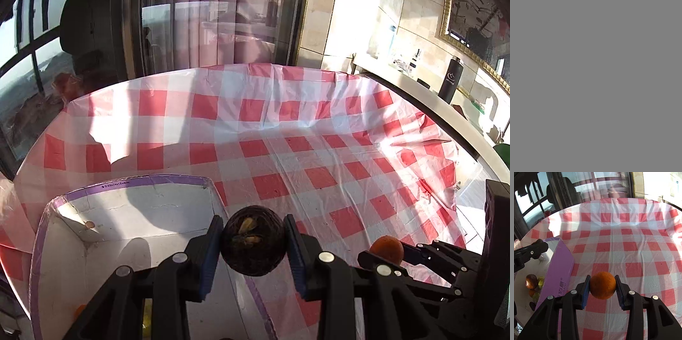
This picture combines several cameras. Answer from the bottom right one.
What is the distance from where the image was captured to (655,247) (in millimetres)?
286

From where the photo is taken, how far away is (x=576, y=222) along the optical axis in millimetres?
426

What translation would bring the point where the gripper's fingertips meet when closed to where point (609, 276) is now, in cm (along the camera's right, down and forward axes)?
(0.6, -1.3, -3.0)

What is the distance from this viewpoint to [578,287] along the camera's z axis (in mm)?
87

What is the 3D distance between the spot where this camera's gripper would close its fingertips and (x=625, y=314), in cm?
14.0

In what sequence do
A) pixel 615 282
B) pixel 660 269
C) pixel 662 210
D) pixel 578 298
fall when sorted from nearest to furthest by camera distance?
1. pixel 578 298
2. pixel 615 282
3. pixel 660 269
4. pixel 662 210

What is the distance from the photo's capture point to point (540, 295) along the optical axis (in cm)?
11.9

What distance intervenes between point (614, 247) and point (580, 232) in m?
0.230

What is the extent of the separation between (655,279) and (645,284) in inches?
1.74

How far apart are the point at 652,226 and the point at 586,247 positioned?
395 mm

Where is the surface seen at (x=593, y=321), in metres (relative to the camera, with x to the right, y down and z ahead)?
(-0.016, 0.184, 0.168)

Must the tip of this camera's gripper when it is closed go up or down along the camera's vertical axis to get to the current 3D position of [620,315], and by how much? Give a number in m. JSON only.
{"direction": "down", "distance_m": 0.122}

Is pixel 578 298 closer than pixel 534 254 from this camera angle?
Yes

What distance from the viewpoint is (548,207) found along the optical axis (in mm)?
1535

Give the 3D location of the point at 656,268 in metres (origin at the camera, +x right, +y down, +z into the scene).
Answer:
(0.205, 0.042, 0.227)

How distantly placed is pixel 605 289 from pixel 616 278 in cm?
2.7

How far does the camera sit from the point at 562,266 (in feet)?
0.727

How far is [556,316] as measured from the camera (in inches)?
2.05

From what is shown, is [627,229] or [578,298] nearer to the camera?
[578,298]

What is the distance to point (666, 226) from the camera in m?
0.315

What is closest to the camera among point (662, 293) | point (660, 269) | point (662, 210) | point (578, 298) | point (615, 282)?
point (578, 298)

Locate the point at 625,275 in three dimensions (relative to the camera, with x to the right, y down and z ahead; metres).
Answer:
(0.087, 0.061, 0.242)

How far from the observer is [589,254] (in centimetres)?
33.2

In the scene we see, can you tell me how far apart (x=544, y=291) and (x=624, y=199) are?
19.26 inches

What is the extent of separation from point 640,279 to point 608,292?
0.589 ft

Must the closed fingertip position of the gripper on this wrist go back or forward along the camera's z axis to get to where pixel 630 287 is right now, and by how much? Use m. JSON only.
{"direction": "forward", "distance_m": 0.083}

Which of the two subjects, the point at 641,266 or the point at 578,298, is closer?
the point at 578,298
